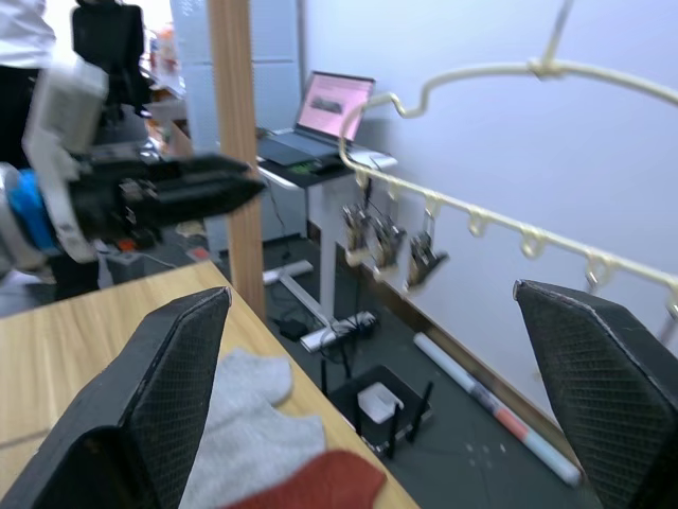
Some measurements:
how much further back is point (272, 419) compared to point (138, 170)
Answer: Depth difference is 17.0 cm.
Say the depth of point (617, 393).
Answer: Depth: 6.9 cm.
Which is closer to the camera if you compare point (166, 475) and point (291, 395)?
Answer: Point (166, 475) is nearer.
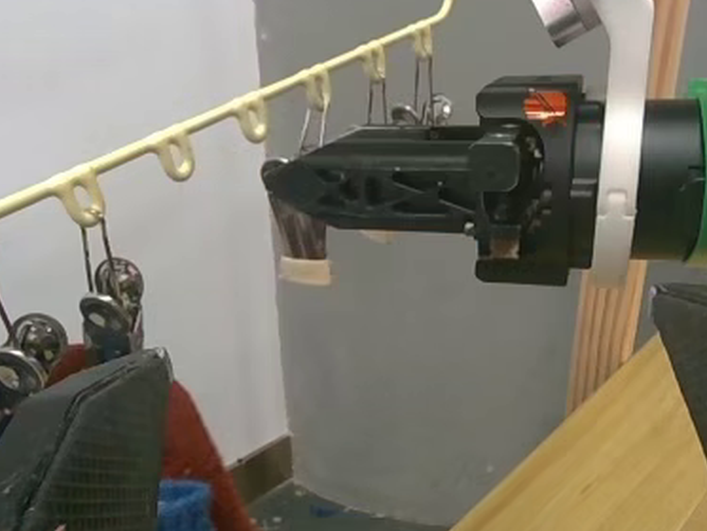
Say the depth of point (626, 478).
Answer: Depth: 47.7 cm.
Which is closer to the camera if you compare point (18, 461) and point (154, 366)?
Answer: Point (18, 461) is nearer.
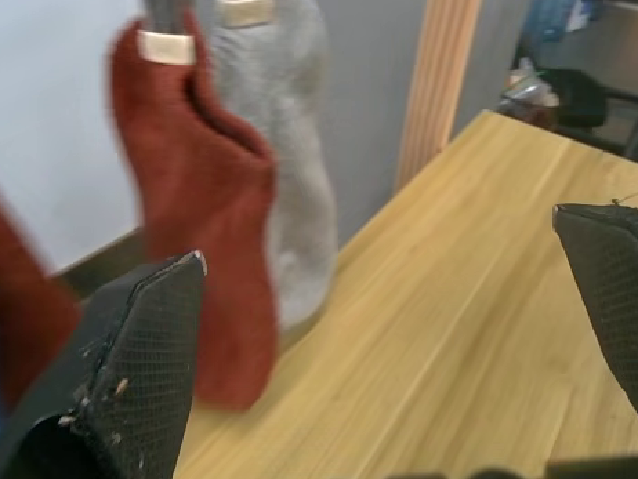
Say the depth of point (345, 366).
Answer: Depth: 33.9 cm.
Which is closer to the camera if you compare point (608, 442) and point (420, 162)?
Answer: Point (608, 442) is nearer.
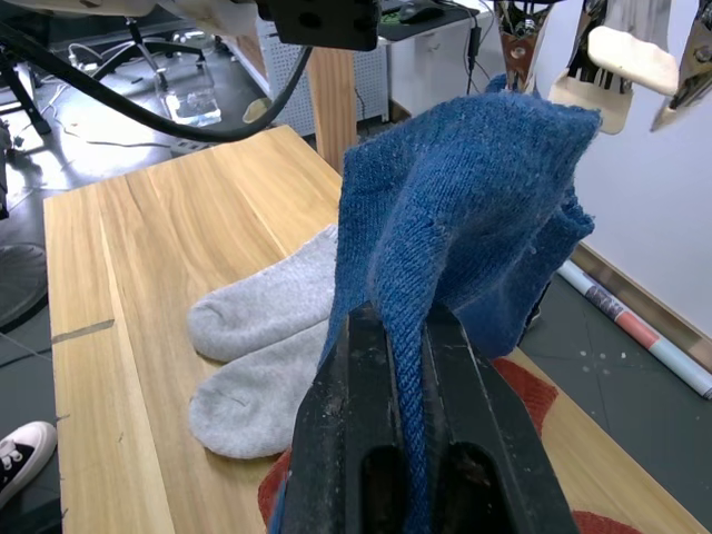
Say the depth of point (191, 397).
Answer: Depth: 29.2 cm.
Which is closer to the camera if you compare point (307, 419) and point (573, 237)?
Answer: Point (307, 419) is nearer.
